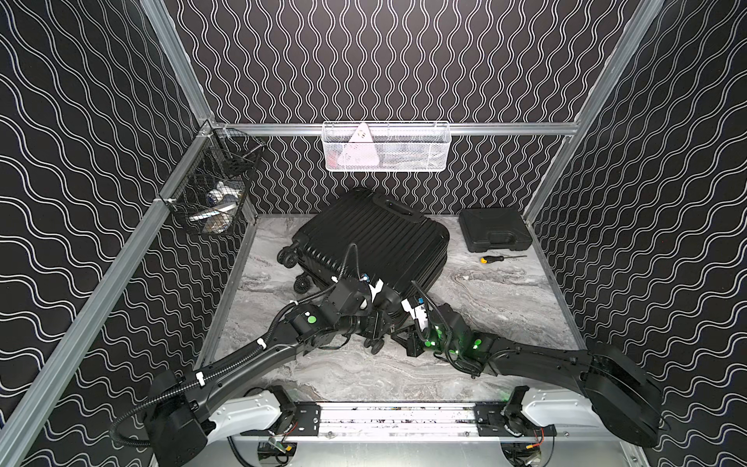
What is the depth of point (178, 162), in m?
0.812
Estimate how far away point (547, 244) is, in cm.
114.0
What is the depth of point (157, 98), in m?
0.740
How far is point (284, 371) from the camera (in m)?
0.838
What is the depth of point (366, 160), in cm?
90.0
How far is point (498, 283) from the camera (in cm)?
102.3
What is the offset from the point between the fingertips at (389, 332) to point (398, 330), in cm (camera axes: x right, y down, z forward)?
2.1, -1.6, -3.0
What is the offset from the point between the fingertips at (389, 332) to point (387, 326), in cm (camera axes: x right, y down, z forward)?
-0.8, -3.8, -7.2
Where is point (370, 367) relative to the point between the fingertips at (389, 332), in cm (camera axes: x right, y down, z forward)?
-5.4, 11.4, 4.8
